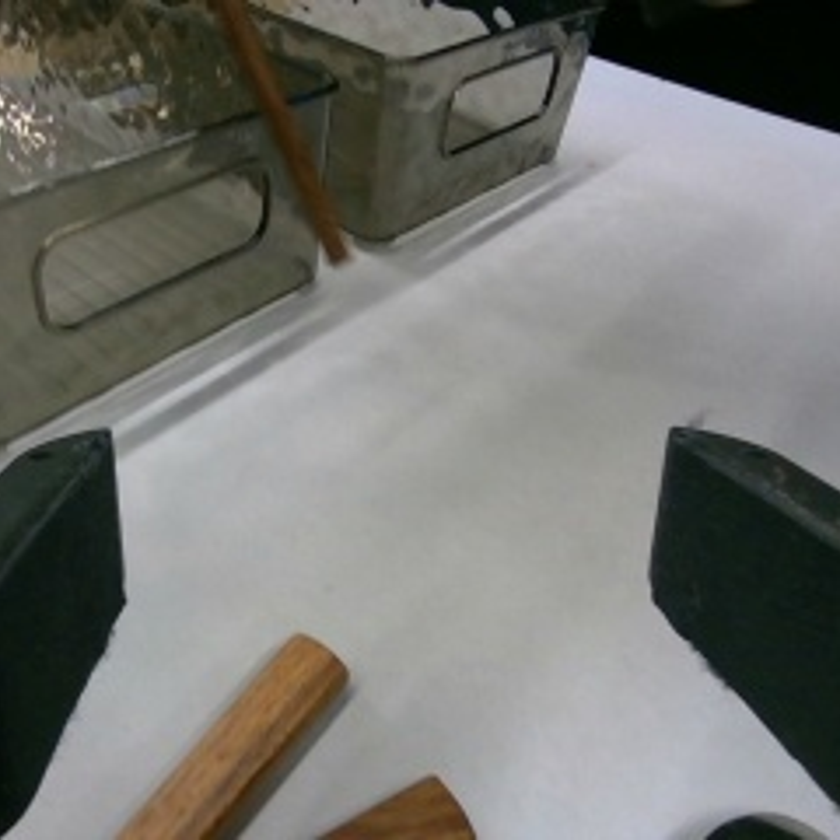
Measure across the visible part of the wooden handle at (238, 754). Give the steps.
Real span ≈ 1.5 cm
Endpoints: (211, 731), (267, 779)
Span in the image = √((267 - 211)² + (779 - 731)²) = 74 px
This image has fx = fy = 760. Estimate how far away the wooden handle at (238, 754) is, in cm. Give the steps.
Depth = focal length × real span / span in the image = 760 × 1.5 / 74 = 15.4 cm
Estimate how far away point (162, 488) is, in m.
0.218
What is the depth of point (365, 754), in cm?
16.8
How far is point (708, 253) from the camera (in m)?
0.338
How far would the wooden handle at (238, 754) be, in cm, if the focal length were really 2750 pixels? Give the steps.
Depth = focal length × real span / span in the image = 2750 × 1.5 / 74 = 55.7 cm
